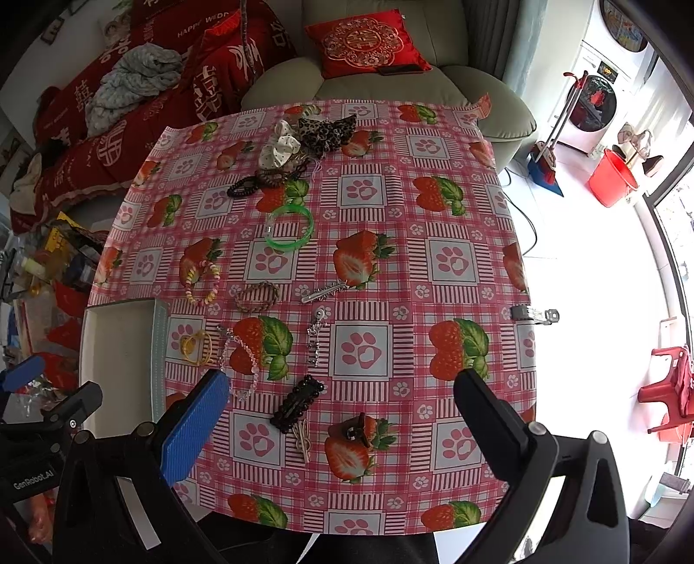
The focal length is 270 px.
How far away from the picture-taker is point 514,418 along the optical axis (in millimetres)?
70

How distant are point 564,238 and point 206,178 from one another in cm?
151.1

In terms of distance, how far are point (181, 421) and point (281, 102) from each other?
871mm

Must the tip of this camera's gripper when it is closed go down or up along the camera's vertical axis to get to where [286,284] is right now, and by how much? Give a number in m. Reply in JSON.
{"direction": "up", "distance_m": 0.052}

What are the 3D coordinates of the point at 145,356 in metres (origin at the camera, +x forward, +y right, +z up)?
(0.332, -0.305, -0.095)

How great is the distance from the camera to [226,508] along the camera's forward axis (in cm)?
25.8

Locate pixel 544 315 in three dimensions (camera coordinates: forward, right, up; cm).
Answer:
(32.8, 32.0, -3.0)

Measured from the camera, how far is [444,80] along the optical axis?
67.9cm

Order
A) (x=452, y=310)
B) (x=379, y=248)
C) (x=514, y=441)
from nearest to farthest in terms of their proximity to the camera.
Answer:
(x=514, y=441) → (x=452, y=310) → (x=379, y=248)

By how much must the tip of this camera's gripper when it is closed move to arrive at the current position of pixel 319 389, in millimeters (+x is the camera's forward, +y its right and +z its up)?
(177, -25, -76)

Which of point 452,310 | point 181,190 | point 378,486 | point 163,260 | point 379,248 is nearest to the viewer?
point 378,486

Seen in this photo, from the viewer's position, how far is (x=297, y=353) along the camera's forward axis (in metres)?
0.327

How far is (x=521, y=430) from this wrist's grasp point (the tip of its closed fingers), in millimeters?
87

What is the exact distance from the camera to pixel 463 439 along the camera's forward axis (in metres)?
0.275

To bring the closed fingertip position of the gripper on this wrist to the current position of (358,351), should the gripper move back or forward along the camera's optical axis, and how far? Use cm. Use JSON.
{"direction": "forward", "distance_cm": 19.2}

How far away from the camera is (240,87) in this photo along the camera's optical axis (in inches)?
29.06

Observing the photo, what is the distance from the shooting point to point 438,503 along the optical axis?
24.7 centimetres

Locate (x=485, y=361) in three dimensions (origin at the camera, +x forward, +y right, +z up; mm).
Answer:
(305, 190, -85)

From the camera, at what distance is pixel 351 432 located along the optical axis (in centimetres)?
28.2

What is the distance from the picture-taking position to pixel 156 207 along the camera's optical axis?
44.3 cm

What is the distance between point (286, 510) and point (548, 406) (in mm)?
1049

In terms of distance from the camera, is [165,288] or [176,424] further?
[165,288]

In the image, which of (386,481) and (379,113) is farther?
(379,113)

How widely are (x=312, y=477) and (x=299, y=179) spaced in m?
0.447

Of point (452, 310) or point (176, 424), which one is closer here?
point (176, 424)

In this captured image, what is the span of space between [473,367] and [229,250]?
15.26 inches

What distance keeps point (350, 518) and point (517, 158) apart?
1755 millimetres
